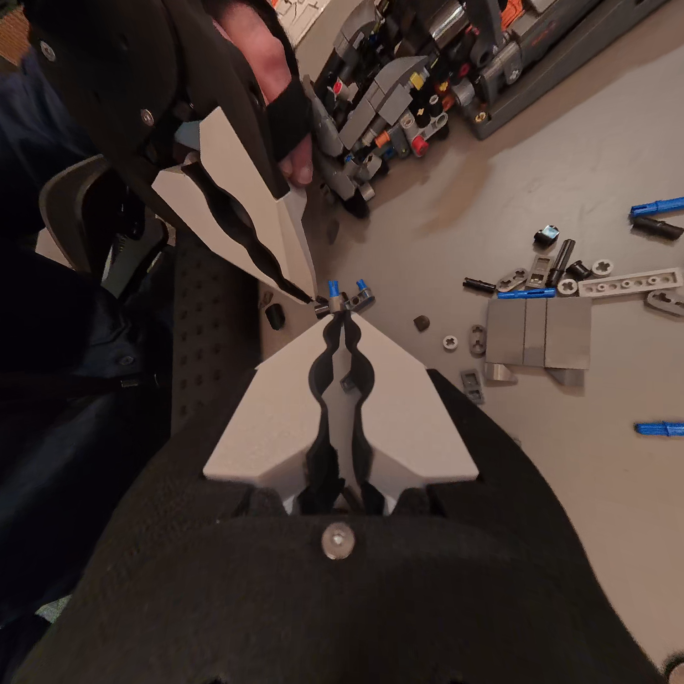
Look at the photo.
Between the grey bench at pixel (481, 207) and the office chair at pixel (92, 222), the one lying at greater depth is the office chair.
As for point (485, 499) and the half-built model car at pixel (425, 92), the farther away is the half-built model car at pixel (425, 92).
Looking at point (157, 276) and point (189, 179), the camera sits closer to point (189, 179).
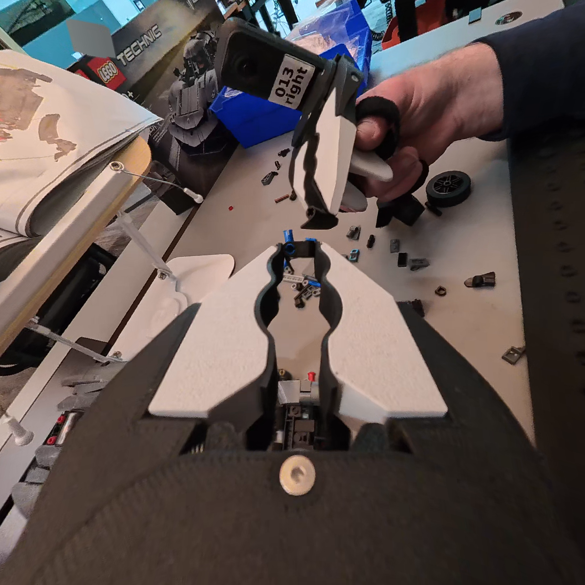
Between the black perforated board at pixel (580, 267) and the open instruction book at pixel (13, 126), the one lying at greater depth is the open instruction book.
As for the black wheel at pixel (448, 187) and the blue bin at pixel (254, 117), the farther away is the blue bin.
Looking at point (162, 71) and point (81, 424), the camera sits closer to point (81, 424).
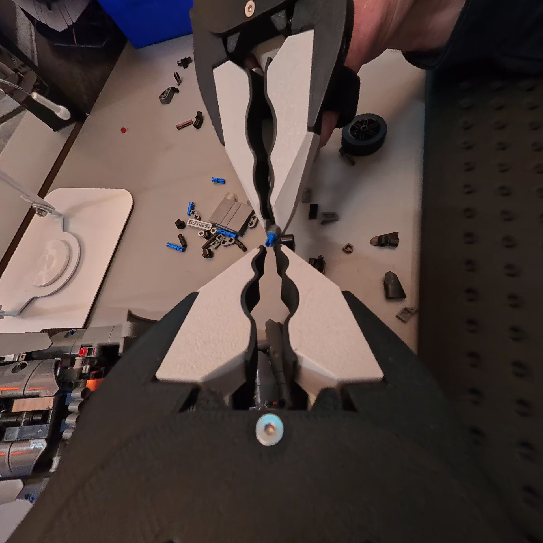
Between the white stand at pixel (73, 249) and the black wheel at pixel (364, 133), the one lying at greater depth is the white stand.
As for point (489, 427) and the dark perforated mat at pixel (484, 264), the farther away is the dark perforated mat at pixel (484, 264).
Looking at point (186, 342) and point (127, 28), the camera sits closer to point (186, 342).
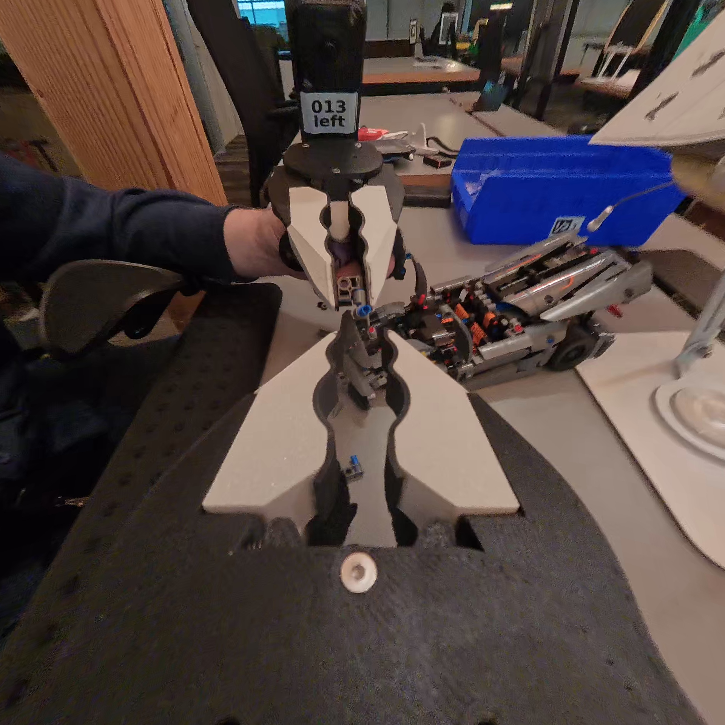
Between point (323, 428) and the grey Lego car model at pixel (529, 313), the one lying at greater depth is the grey Lego car model at pixel (529, 313).
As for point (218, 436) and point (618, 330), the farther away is point (618, 330).
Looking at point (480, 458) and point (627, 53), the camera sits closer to point (480, 458).
